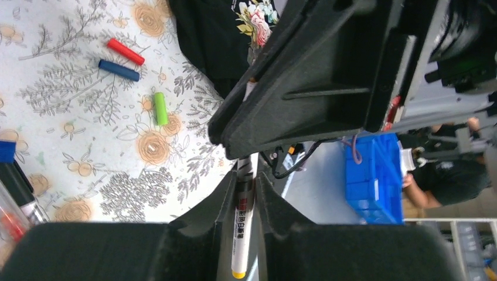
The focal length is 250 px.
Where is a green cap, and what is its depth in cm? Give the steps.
Location: (161, 112)
Edge pixels: (158, 92), (163, 124)
Apparent size = √((163 - 158)² + (124 - 92)²) = 32 px
Actual size ≈ 4.0 cm
Distance from the camera = focal length × actual size / apparent size = 250 × 4.0 / 32 = 31.2 cm
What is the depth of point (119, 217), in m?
0.257
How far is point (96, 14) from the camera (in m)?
0.279
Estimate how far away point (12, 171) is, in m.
0.193
